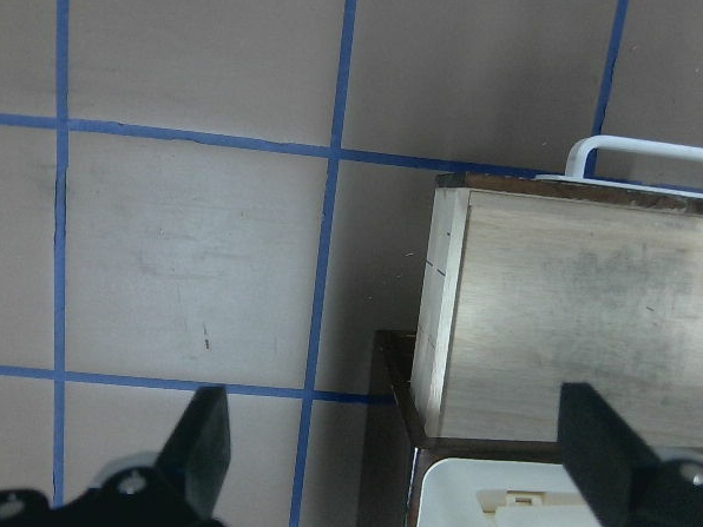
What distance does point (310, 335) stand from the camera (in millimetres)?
532

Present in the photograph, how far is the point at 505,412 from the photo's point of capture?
420 mm

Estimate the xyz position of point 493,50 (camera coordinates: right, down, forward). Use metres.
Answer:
(0.126, -0.189, 0.485)

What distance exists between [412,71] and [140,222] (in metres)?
0.279

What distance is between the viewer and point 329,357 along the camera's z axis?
1.766 ft

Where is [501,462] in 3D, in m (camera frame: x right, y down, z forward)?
(0.090, 0.120, 0.332)

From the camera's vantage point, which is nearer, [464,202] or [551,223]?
[464,202]

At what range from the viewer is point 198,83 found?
0.478m

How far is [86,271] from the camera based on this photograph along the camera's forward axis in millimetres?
508

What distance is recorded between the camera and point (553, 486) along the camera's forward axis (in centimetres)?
31.6

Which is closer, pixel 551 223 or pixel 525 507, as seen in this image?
pixel 525 507

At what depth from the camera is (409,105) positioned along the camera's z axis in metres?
0.491

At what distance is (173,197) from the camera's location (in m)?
0.498

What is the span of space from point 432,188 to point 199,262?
22.6 centimetres

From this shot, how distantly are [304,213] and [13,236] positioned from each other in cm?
26.3

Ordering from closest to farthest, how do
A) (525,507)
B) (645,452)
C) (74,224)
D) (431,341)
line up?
1. (645,452)
2. (525,507)
3. (431,341)
4. (74,224)

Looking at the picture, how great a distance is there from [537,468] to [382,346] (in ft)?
0.647

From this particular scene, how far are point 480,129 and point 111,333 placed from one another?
39.2 cm

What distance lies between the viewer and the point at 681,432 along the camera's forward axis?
0.429 m

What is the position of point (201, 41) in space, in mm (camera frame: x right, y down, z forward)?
(-129, -190, 471)

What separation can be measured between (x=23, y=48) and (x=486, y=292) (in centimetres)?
43.3

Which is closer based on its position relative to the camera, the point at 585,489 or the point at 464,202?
the point at 585,489

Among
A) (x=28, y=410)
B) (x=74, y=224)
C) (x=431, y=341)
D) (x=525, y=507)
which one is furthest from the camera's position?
(x=28, y=410)
